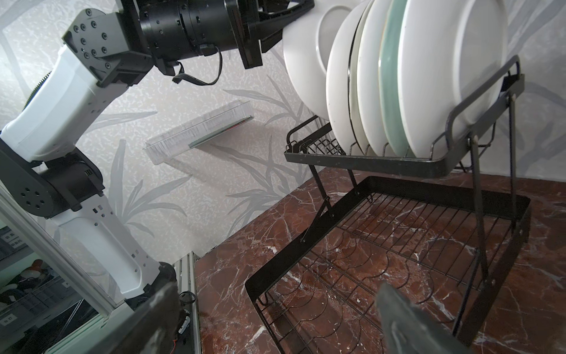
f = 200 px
How far must you still advance to be level with the white plate at pixel column 452, row 43, in cm? Answer in JSON.
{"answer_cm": 13.1}
Estimate the left/right move needed to align the gripper with the white plate at pixel column 452, row 43. [cm] Answer in JSON. Positive means right.
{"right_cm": 14.4}
What vertical offset, in the gripper frame, lies between the white plate at pixel column 452, row 43 and the gripper's approach axis, in cm? Answer in JSON. Use signs: + is up.
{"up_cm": 10.7}
